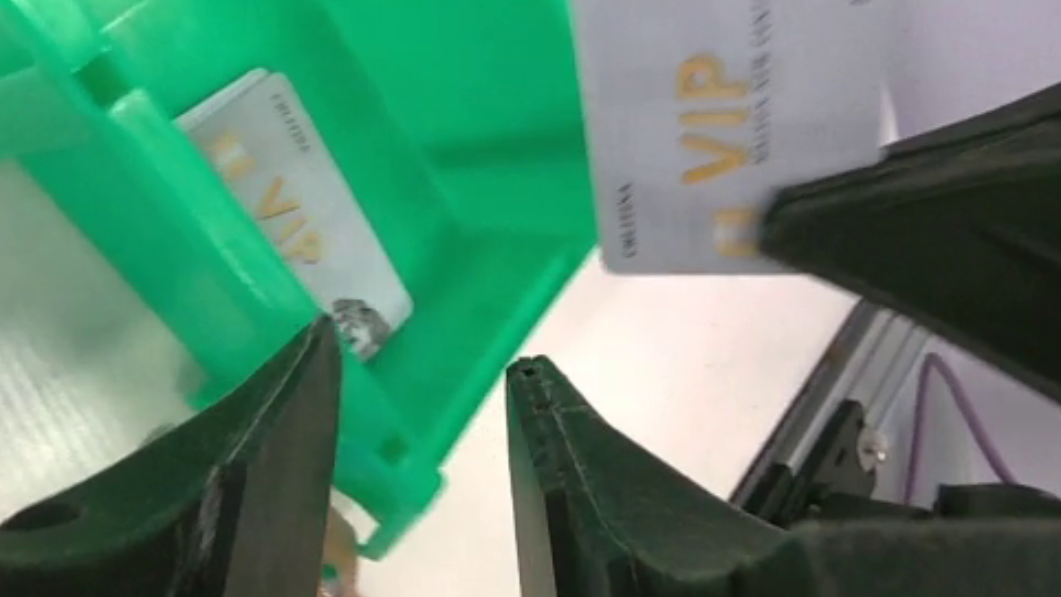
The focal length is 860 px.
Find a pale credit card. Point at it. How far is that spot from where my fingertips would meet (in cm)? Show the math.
Where the fingertips would meet: pixel (426, 375), depth ≈ 14.9 cm
Pale credit card: pixel (734, 7), depth ≈ 14.6 cm
Forward = object depth − fingertip depth = 14.6 − 14.9 = -0.3 cm
Right of the fingertips ≈ 5.2 cm
Down from the fingertips ≈ -6.3 cm
Total distance = √(forward² + right² + down²) = √((-0.3)² + 5.2² + (-6.3)²) = 8.2 cm
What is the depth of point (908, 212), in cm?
15.4
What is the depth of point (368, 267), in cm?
26.5
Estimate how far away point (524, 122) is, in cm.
24.4
